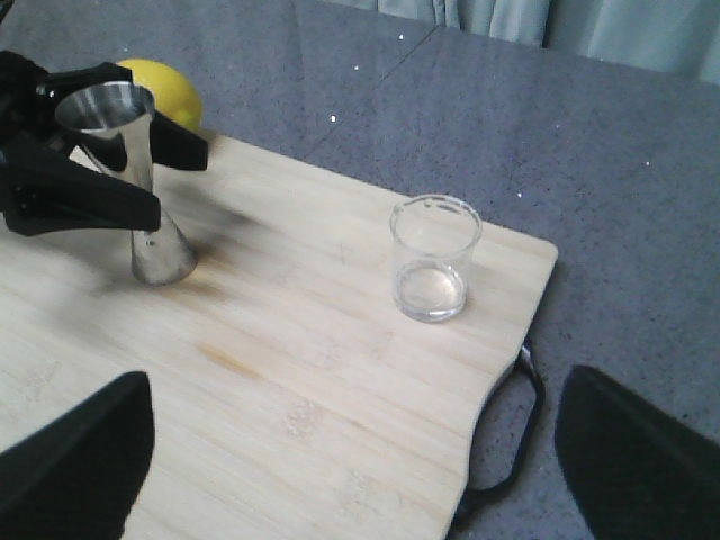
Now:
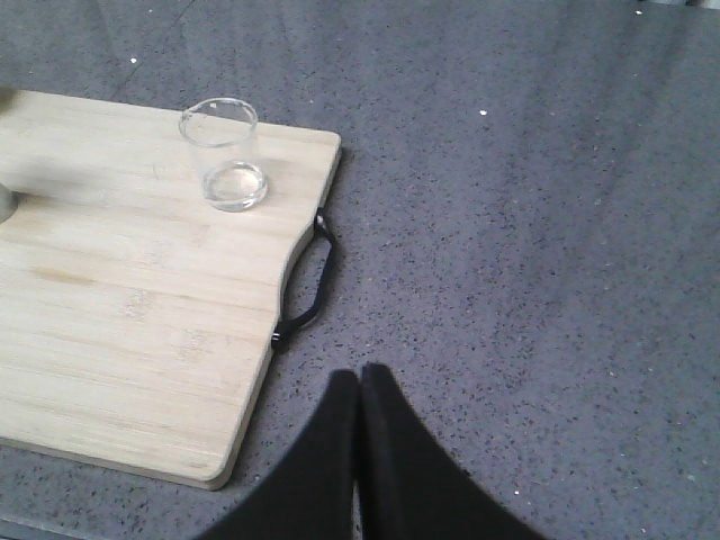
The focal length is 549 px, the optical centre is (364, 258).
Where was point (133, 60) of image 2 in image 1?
[333, 118]
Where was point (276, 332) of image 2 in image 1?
[460, 505]
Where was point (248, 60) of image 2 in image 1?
[452, 135]
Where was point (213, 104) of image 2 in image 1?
[431, 201]
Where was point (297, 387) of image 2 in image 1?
out of view
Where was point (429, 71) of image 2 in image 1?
[667, 181]
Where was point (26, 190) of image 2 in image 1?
[206, 248]
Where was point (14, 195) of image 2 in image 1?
[194, 250]
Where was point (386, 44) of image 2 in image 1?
[613, 139]
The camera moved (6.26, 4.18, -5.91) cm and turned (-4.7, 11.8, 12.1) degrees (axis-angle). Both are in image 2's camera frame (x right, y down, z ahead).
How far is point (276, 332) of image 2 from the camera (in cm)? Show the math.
Same point in image 1: (460, 505)
Lens distortion: small
Without the rotation = (460, 505) rotated by (4.7, -11.8, -12.1) degrees = (388, 436)
Disparity in x = 388 - 276 = 112 px
Pixels from centre = 388 - 364 = 24 px
Depth = (focal length × move right - pixels from centre × move ahead) / disparity = (549 × 6.26 - 24 × (-5.91)) / 112 = (3436.74 - (-141.84)) / 112 = 3578.58 / 112 = 32.0 cm
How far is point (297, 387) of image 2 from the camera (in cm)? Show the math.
Same point in image 1: out of view, so can't triangulate
Depth ≈ 31.6 cm
